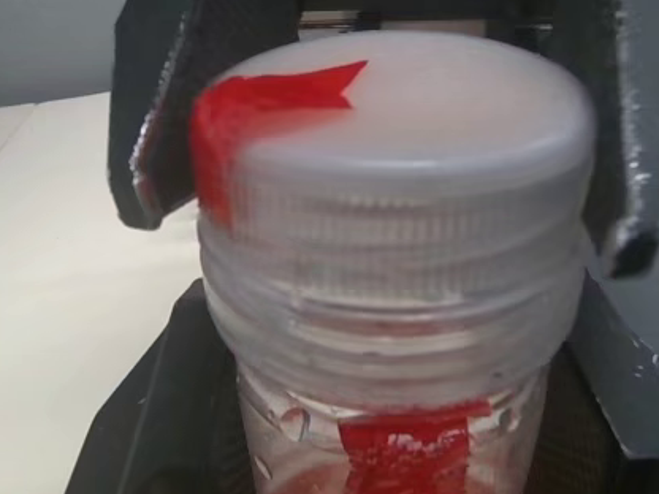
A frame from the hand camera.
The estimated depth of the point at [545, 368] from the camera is six centimetres.
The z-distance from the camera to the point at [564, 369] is six centimetres.
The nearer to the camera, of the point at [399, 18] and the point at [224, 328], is the point at [224, 328].
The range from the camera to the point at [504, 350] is six centimetres.
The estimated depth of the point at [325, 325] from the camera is five centimetres.
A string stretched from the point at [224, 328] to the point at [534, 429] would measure three centimetres.
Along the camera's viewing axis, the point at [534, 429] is six centimetres out.
